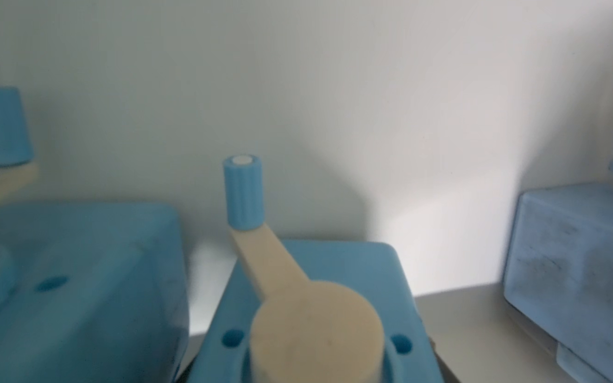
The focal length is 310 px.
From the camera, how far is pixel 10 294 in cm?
6.4

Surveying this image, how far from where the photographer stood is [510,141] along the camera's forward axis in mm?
130

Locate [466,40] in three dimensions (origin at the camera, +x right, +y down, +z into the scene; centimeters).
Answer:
(6.0, -5.3, 11.2)

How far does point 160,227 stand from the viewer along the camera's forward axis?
3.73 inches

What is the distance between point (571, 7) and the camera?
0.116 meters

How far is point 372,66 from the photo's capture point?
11.0 centimetres

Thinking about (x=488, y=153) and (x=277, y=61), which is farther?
(x=488, y=153)

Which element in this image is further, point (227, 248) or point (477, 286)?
point (477, 286)

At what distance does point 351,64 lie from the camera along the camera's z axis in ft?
0.355

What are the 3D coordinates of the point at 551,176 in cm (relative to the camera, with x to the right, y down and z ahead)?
(11.3, -0.7, 14.1)

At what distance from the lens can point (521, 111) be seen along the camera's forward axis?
0.415 ft

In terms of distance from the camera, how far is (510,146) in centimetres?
13.1

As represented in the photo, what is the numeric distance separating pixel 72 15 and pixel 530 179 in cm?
18.2

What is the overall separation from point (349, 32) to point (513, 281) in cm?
12.8

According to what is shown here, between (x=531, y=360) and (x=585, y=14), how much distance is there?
5.48 inches

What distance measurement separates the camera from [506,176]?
13.6 cm

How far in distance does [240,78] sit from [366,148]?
0.170 feet

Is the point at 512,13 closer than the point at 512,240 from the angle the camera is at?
Yes

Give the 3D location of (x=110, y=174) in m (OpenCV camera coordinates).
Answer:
(-0.066, -0.005, 0.106)

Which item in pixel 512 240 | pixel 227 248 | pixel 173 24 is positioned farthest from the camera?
pixel 512 240

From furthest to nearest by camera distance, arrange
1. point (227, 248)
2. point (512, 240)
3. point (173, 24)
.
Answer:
point (512, 240)
point (227, 248)
point (173, 24)

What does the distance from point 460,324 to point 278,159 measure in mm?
114

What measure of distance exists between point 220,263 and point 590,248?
0.450 ft
